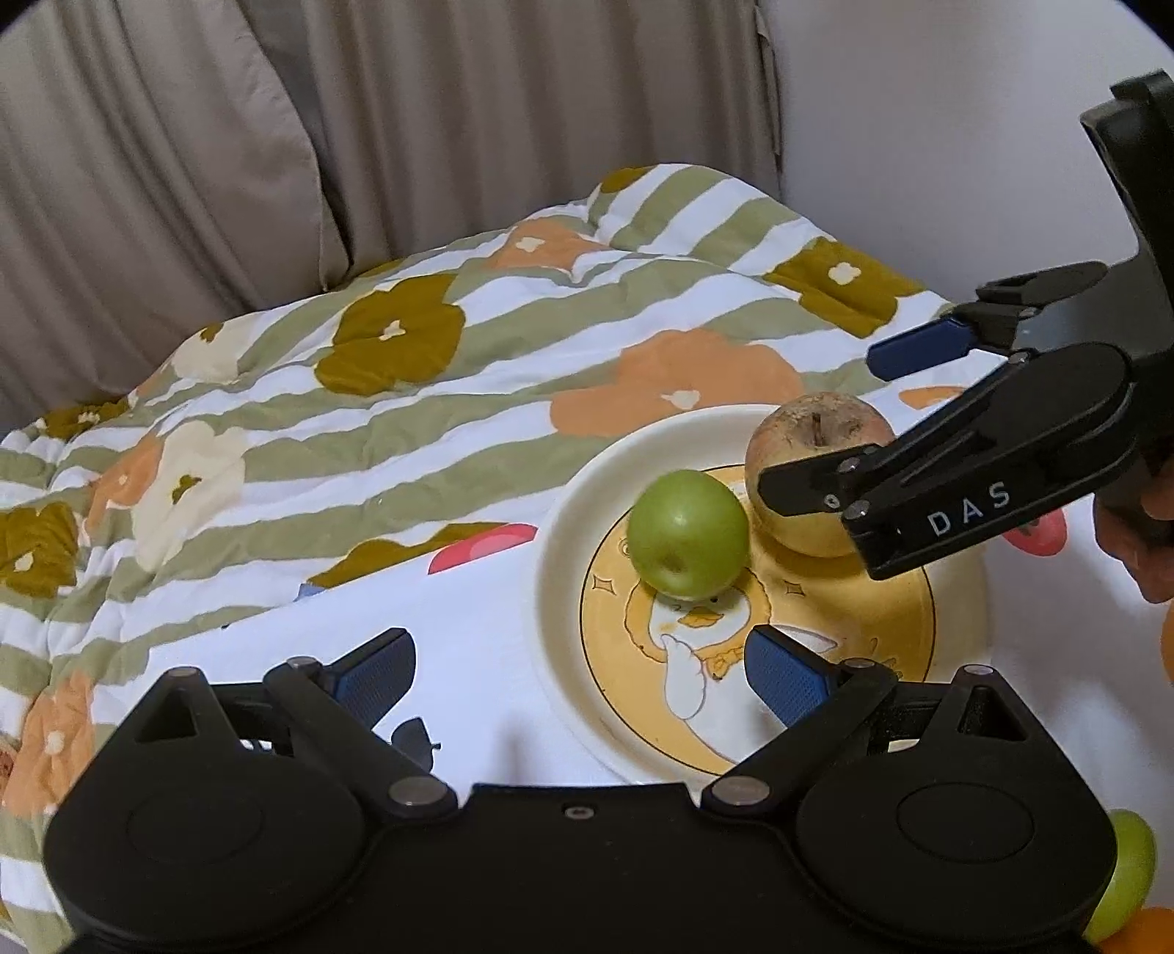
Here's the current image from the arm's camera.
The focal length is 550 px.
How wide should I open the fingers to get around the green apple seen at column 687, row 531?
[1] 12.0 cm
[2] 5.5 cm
2
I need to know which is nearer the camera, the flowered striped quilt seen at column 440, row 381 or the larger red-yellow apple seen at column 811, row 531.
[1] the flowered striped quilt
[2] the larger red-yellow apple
2
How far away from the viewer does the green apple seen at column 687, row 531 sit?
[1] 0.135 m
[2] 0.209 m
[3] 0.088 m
2
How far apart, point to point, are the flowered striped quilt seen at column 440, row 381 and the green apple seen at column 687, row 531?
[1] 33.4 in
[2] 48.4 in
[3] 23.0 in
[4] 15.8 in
3
